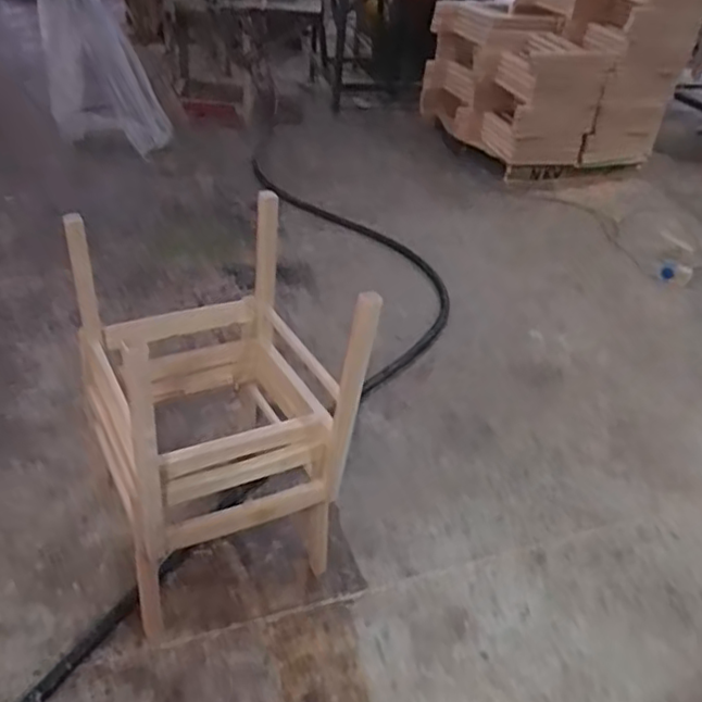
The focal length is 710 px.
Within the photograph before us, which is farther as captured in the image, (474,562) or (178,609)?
(474,562)

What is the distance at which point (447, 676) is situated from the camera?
1600 mm

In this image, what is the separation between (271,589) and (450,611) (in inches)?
17.17

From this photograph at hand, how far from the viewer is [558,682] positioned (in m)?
1.60

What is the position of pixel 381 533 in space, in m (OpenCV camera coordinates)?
(0.083, 0.486, 1.904)

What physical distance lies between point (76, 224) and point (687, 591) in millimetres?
1746

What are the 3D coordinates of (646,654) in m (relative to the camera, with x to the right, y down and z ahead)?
(0.693, 0.713, 1.675)

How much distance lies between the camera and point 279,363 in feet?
5.82

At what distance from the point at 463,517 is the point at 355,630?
0.45 m

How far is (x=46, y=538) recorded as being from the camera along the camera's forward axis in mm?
1808

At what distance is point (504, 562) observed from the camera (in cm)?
185.2

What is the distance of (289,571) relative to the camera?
67.68 inches

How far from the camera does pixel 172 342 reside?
177.9cm

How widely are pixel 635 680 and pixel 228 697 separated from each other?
915mm

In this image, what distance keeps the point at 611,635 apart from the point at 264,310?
1145 millimetres

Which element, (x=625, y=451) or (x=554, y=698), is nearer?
(x=554, y=698)

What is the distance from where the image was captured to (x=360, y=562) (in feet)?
5.97

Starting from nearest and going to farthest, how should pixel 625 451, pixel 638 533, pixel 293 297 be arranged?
pixel 638 533, pixel 625 451, pixel 293 297

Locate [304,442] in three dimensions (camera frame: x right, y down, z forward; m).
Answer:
(-0.100, 0.198, 1.538)

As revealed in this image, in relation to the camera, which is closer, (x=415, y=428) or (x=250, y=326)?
(x=250, y=326)

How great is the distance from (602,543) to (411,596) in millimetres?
566

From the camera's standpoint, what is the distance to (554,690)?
1588mm

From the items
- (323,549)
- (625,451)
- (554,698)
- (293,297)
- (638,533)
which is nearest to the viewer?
(554,698)
